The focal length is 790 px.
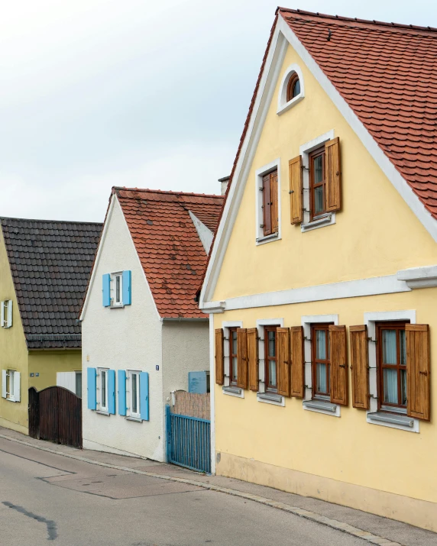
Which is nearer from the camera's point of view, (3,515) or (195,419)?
(3,515)

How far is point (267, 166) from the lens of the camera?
46.6 ft

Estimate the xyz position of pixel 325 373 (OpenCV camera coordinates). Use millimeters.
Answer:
(1678, 1564, 12320)

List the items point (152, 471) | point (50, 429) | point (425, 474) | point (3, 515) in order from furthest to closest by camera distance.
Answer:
point (50, 429) → point (152, 471) → point (3, 515) → point (425, 474)

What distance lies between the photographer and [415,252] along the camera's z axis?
32.2 feet

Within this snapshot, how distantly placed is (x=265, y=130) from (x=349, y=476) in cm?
635

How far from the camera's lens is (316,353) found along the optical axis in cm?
1260

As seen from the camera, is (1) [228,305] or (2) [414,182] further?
(1) [228,305]

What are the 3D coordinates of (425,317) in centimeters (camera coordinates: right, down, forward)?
(253, 54, 963)

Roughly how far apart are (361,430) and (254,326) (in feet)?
13.4

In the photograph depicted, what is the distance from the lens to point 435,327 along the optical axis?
947 centimetres

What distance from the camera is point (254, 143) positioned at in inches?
580

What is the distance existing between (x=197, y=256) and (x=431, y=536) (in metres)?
12.5

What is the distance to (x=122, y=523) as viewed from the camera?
35.9ft

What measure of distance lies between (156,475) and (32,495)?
11.0 feet

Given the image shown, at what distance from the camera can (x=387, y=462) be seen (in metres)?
10.4

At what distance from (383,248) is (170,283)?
9794mm

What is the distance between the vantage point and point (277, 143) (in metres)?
13.8

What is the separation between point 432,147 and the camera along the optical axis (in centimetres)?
1048

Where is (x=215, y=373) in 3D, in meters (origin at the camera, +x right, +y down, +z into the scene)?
(-0.07, 2.07, 16.33)

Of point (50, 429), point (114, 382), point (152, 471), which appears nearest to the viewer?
point (152, 471)

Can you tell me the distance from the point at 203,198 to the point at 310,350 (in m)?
11.5

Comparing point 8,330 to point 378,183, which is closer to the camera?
point 378,183
